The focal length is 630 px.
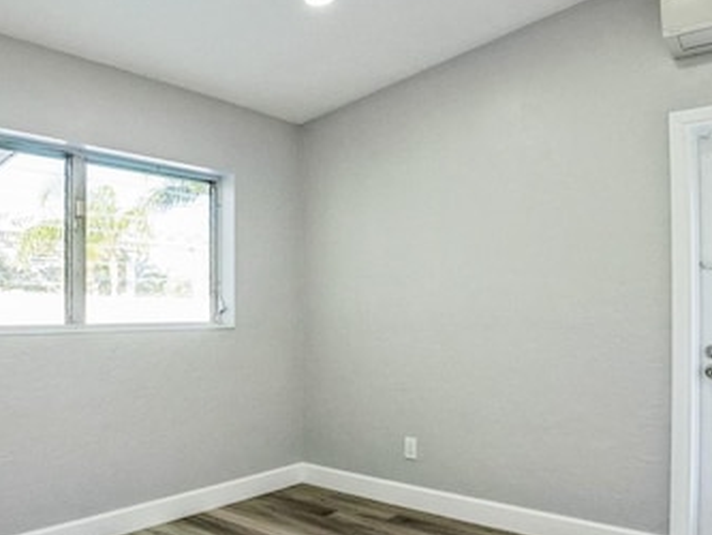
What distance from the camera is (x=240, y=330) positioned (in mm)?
4101

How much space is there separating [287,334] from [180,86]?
1.76 metres

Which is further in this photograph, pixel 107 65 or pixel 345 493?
pixel 345 493

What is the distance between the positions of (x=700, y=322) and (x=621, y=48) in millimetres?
1393

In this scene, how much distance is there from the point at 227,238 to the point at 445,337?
1.54 meters

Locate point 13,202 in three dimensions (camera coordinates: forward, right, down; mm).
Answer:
(3144, -1720, -322)

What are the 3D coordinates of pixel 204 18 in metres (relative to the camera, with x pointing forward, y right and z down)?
(3.08, -0.73, -1.18)

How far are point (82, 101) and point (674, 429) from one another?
3366mm

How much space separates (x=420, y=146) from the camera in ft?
13.0

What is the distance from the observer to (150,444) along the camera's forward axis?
3.51 metres

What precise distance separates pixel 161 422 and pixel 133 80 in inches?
76.7

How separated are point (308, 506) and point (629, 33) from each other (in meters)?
3.18

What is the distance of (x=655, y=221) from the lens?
308cm

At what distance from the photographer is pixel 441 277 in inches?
150

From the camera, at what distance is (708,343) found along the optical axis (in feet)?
9.92

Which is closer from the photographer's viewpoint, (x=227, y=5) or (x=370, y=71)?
(x=227, y=5)

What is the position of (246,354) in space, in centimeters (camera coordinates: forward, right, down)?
(413, -73, 58)

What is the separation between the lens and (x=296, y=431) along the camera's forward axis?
4.44 m

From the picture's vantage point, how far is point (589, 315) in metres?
3.25

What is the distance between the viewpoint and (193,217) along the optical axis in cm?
405

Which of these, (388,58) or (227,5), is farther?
(388,58)
